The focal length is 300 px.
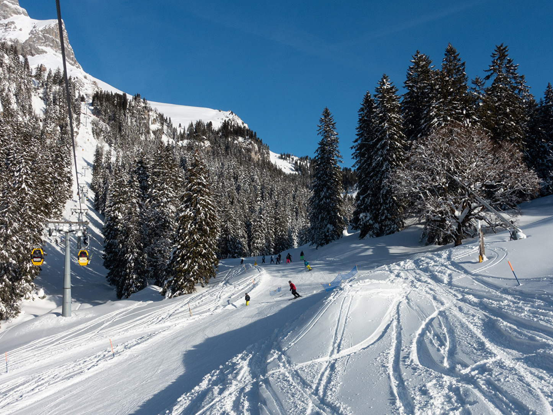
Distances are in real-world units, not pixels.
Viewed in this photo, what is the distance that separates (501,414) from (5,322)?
112ft

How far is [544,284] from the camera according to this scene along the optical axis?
32.4 ft

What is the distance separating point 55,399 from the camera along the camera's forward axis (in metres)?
11.7

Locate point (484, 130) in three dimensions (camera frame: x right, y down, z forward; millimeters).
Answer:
(18917, -6964, 25640)

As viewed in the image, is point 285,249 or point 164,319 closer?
point 164,319

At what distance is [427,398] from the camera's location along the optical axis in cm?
544

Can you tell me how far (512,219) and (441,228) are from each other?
16.4 feet

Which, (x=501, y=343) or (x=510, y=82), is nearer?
(x=501, y=343)

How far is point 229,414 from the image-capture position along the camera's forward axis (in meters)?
7.03

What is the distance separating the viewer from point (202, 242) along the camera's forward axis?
28.0 metres

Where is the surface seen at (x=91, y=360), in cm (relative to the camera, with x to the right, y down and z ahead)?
(-854, 715, 1513)

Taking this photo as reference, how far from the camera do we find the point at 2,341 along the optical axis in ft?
73.4

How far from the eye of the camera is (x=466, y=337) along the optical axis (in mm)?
7508

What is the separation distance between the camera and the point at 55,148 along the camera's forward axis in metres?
72.7

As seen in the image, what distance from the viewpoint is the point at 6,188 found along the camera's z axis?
3045cm

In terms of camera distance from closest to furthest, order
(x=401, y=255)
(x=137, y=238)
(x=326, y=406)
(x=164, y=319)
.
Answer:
(x=326, y=406) → (x=164, y=319) → (x=401, y=255) → (x=137, y=238)

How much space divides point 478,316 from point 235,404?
24.5ft

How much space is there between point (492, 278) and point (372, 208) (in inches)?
704

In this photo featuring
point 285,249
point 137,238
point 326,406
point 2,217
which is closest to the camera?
point 326,406

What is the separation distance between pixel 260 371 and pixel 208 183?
22.8 m

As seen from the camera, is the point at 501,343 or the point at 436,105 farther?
the point at 436,105

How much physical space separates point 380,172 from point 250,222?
4571cm

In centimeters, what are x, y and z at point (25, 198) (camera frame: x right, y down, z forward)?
(-2577, -94, 3423)
